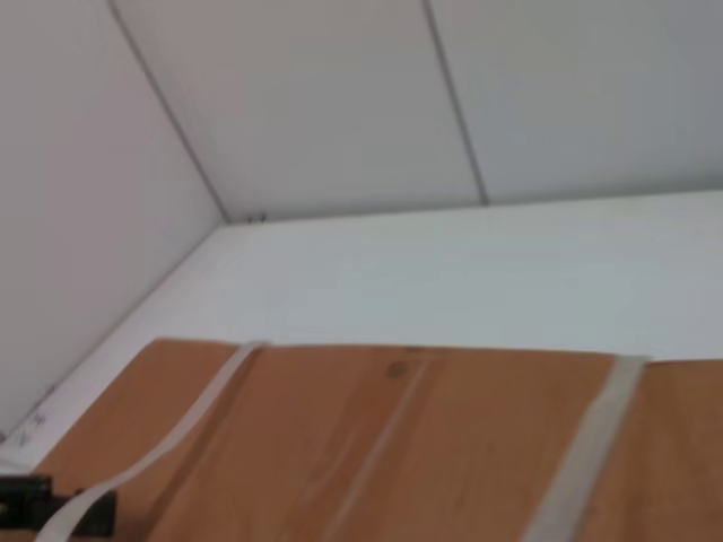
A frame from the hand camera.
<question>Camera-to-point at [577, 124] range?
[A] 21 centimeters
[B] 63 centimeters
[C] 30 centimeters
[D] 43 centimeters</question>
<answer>B</answer>
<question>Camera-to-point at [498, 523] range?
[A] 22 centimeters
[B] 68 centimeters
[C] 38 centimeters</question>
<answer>C</answer>
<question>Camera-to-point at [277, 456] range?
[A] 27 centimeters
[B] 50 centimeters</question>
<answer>B</answer>
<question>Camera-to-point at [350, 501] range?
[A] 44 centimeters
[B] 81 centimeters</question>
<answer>A</answer>
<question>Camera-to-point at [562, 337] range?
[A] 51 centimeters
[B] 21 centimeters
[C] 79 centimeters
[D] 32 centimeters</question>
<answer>A</answer>
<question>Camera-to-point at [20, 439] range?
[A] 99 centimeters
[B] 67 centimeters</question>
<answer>B</answer>
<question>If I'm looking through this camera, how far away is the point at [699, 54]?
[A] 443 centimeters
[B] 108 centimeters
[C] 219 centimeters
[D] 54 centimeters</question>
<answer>D</answer>
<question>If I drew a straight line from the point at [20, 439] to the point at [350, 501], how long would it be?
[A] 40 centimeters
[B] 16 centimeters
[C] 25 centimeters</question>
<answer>A</answer>
